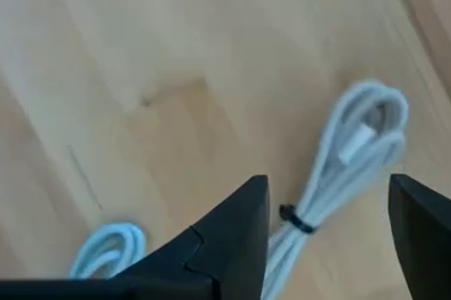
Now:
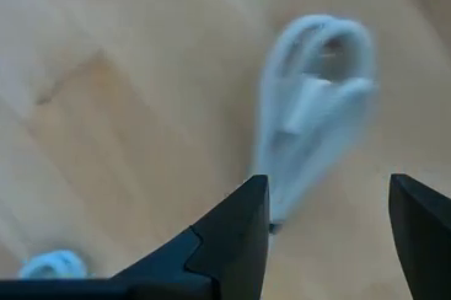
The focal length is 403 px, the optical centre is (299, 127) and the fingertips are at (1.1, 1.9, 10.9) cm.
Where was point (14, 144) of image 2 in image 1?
[113, 132]
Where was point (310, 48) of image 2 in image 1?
[366, 105]
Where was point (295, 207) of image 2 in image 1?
[329, 218]
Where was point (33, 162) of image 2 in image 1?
[125, 149]
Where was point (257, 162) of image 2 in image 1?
[312, 180]
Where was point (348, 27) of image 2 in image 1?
[394, 95]
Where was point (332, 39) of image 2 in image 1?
[382, 102]
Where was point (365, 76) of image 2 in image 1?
[401, 131]
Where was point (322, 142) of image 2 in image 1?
[361, 174]
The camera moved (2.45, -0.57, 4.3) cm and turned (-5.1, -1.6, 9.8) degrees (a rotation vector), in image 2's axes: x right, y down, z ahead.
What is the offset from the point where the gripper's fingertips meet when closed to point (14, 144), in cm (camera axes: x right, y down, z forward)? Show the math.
Same point in image 1: (113, 132)
Lens distortion: small
Without the rotation = (113, 132) rotated by (5.1, 1.6, -9.8) degrees = (127, 127)
Parallax in x = 127 - 14 = 113 px
Pixels from centre = 127 - 299 = -172 px
Depth = (focal length * move right - pixels from centre * move ahead) / parallax = (403 * 2.45 - (-172) * 4.3) / 113 = (987.35 - (-739.6)) / 113 = 1726.95 / 113 = 15.3 cm
Right of the camera: about -11.0 cm
Down from the camera: about 0.7 cm
From the fingertips = (right, down, depth) - fingertips = (-11.0, 0.7, 15.3) - (1.1, 1.9, 10.9) = (-12.1, -1.2, 4.4) cm
Is that point where the fingertips would close? no
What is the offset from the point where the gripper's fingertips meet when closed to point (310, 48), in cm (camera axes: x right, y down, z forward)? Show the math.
Same point in image 1: (366, 105)
Lens distortion: small
Without the rotation = (366, 105) rotated by (5.1, 1.6, -9.8) degrees = (370, 56)
Parallax in x = 370 - 310 = 60 px
Pixels from centre = 370 - 299 = 71 px
Depth = (focal length * move right - pixels from centre * move ahead) / parallax = (403 * 2.45 - 71 * 4.3) / 60 = (987.35 - 305.3) / 60 = 682.05 / 60 = 11.4 cm
Right of the camera = (x - centre x) * depth / focal length = (310 - 299) * 11.4 / 403 = 0.3 cm
Down from the camera = (y - centre y) * depth / focal length = (48 - 127) * 11.4 / 403 = -2.2 cm
From the fingertips = (right, down, depth) - fingertips = (0.3, -2.2, 11.4) - (1.1, 1.9, 10.9) = (-0.8, -4.1, 0.5) cm
Is that point where the fingertips would close? no
